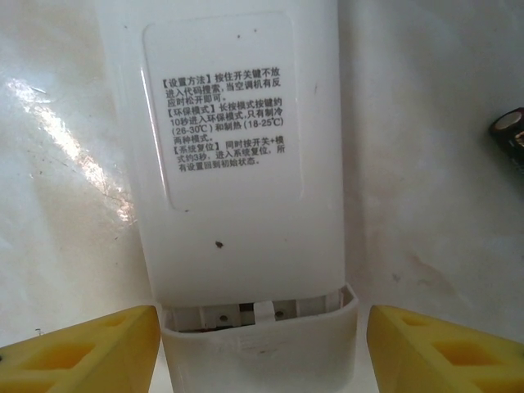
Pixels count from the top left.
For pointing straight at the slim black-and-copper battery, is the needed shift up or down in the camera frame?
up
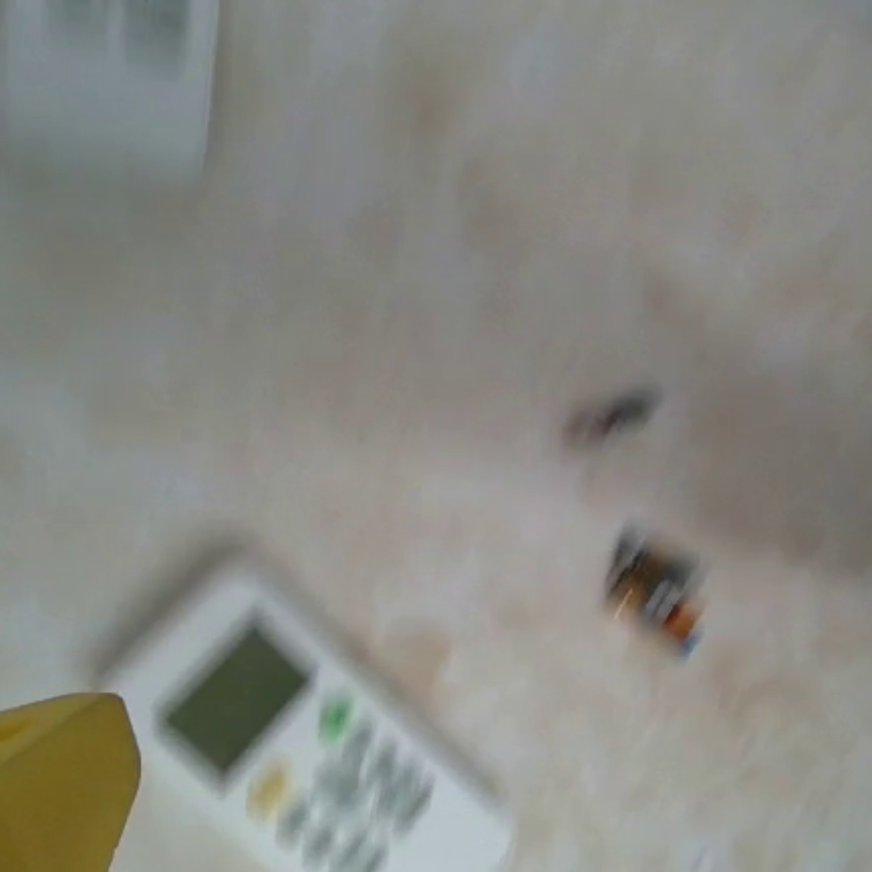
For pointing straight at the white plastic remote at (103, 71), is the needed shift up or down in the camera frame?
up
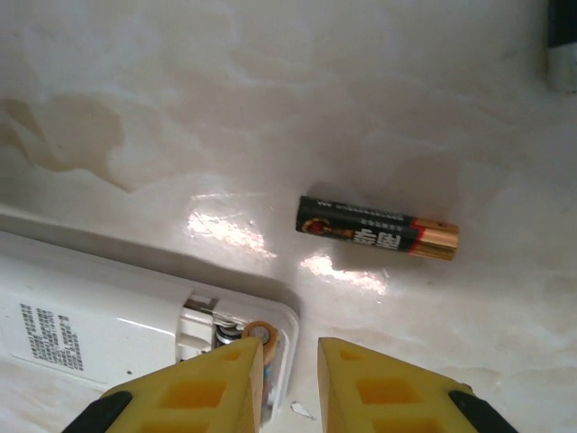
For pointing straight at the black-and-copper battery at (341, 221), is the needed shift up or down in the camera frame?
up
